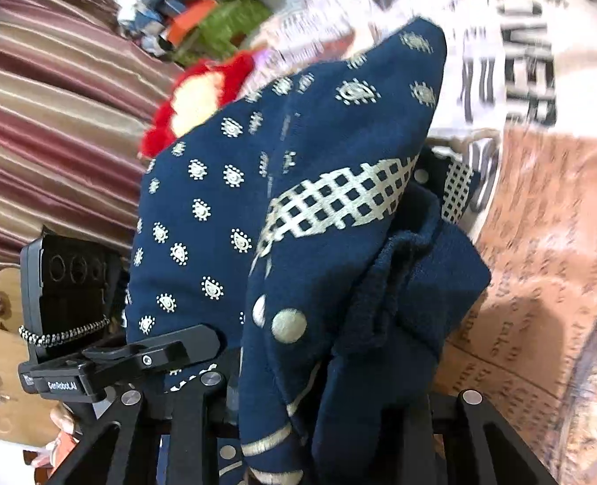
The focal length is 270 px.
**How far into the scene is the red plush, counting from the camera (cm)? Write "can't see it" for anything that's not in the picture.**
42.1

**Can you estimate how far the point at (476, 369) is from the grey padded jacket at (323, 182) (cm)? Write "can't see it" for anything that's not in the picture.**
can't see it

